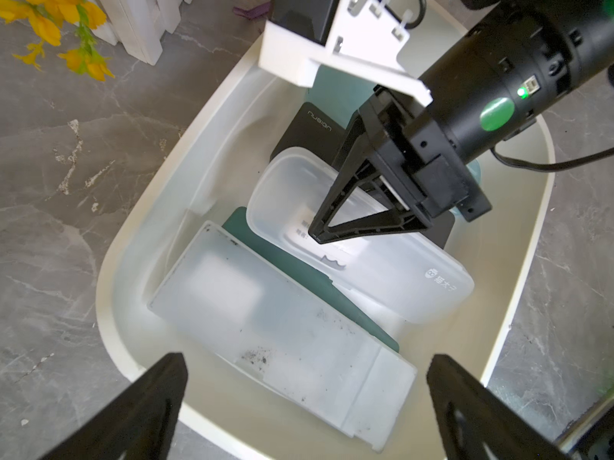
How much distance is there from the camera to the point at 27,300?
0.20 m

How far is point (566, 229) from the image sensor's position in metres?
0.36

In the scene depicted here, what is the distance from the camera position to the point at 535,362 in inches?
12.92

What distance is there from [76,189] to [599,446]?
0.63 m

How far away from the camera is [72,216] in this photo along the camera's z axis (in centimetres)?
21.0

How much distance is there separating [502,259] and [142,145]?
34.7cm

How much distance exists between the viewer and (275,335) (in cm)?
19.6

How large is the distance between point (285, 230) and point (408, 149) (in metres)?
0.11

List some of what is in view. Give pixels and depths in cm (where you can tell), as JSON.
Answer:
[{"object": "dark green case", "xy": [282, 262]}, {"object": "storage box", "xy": [146, 238], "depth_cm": 16.7}, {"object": "black case", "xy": [302, 131], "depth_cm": 24.1}, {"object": "frosted rectangular case", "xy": [270, 330], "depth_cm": 19.6}]

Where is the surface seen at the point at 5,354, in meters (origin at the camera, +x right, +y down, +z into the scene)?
(-0.228, 0.088, 0.192)

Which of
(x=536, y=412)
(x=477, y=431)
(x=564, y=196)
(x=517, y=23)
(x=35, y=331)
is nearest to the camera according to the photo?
(x=477, y=431)

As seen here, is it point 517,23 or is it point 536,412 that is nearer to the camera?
point 517,23

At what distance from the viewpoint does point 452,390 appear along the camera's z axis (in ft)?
0.26

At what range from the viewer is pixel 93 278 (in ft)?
0.69

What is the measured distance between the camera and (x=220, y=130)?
7.54 inches

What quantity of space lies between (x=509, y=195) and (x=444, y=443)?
0.27 metres

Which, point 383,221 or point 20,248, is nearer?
point 383,221

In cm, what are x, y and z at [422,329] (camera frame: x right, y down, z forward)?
(12.0, 9.7, 27.4)
